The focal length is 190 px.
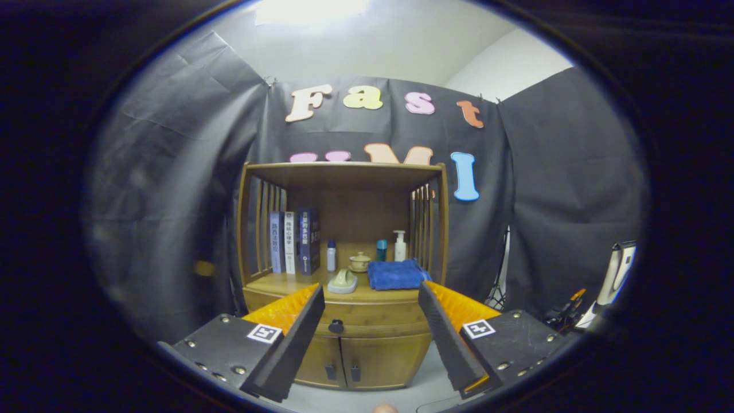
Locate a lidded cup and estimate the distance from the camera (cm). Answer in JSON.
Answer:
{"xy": [360, 262], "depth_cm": 66.5}

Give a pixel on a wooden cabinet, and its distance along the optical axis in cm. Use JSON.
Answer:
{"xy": [344, 229], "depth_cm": 77.4}

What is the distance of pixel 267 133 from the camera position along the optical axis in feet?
2.789

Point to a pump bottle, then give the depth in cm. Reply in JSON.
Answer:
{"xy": [399, 246], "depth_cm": 70.2}

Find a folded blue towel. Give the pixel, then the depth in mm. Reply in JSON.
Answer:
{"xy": [397, 275], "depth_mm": 503}

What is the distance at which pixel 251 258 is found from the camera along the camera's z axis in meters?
0.760

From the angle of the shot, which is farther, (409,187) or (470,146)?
(470,146)

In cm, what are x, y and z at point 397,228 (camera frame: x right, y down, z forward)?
(10.8, 7.0, 78.9)

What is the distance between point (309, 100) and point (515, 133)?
136.2 cm

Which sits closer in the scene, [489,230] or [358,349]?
[358,349]

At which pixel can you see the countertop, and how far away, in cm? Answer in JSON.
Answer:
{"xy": [275, 284], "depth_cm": 47.3}

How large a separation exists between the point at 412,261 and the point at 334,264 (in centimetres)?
28.7

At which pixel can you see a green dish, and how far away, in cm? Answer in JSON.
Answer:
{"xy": [343, 281], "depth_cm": 46.5}

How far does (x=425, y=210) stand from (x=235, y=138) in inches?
38.33

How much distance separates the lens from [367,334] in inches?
15.86

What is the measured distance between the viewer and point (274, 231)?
0.587 meters

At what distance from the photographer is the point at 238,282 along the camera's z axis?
701 millimetres

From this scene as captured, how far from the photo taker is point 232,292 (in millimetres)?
686

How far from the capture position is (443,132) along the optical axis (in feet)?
3.006

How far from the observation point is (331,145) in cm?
85.8

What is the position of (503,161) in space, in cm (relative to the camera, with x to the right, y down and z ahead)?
(82.8, -37.9, 92.1)

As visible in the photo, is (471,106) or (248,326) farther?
(471,106)

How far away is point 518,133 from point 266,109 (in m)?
1.645
